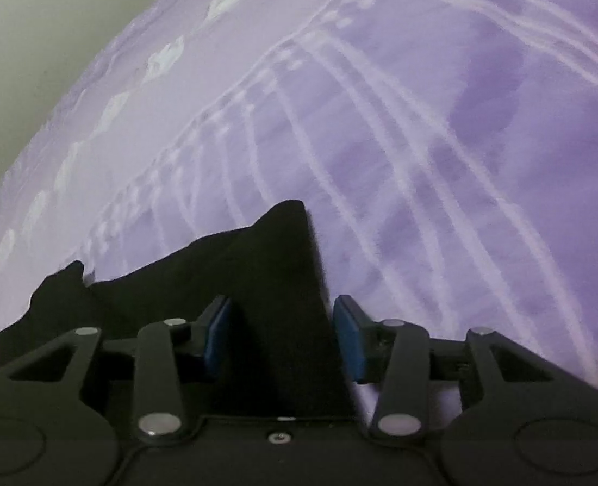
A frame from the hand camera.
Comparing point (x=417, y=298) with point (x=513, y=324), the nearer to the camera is point (x=513, y=324).
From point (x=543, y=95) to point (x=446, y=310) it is 9.3 centimeters.
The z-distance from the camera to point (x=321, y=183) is 18.3 centimeters.
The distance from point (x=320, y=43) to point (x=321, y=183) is 11.4 centimeters.
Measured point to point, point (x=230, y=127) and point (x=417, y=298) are 17.2 centimeters apart.
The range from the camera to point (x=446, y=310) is 12.4 centimeters.
